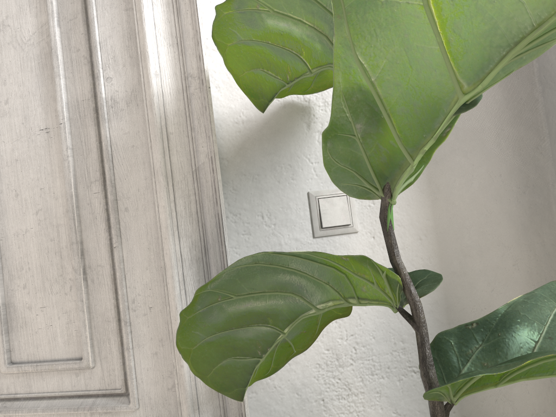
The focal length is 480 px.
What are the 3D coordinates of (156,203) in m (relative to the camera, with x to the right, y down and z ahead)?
(-0.20, -0.02, 0.79)

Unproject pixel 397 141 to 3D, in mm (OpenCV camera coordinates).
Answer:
(106, -63, 427)

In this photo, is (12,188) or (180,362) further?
(12,188)

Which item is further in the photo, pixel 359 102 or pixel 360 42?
pixel 359 102

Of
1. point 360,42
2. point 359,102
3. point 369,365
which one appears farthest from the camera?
point 369,365

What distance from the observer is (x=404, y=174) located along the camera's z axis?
439 millimetres

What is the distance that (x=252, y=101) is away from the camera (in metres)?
0.77

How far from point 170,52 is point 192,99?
3.7 inches

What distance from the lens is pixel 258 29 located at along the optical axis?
0.67 meters

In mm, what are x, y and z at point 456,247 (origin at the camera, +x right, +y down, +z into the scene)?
(320, 63, 864)

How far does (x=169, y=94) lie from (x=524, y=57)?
0.56 m

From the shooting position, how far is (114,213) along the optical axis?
2.69 ft

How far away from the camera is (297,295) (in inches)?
22.6

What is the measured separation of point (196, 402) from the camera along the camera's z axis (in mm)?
772

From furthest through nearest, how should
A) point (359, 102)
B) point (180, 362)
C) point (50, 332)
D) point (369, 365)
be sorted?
point (50, 332) → point (369, 365) → point (180, 362) → point (359, 102)

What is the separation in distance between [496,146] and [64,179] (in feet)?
2.59

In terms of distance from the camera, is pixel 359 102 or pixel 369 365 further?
pixel 369 365

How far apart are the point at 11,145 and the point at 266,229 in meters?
0.52

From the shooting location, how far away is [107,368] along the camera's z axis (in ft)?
2.78

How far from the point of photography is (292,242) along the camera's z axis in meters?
0.82

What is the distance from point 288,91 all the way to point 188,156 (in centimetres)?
20

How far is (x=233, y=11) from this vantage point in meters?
0.65

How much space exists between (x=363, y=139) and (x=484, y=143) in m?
0.52
